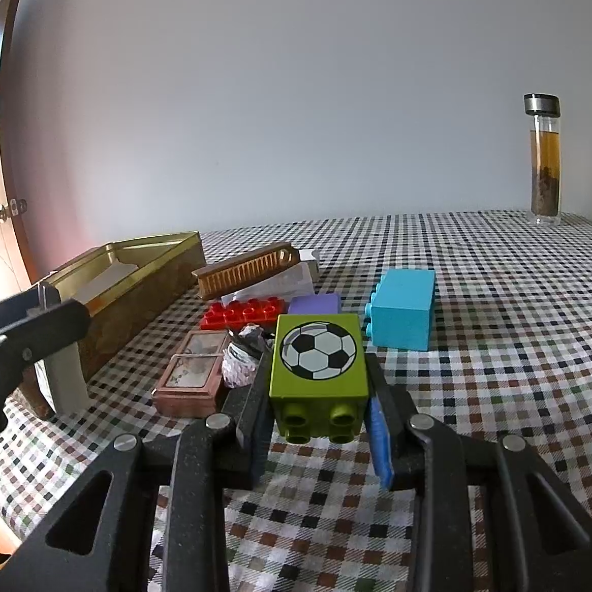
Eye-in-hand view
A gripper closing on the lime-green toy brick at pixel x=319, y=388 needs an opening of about 31 mm.
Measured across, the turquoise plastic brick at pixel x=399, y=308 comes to 41 mm.
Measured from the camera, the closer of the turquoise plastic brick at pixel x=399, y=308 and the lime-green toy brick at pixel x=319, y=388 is the lime-green toy brick.
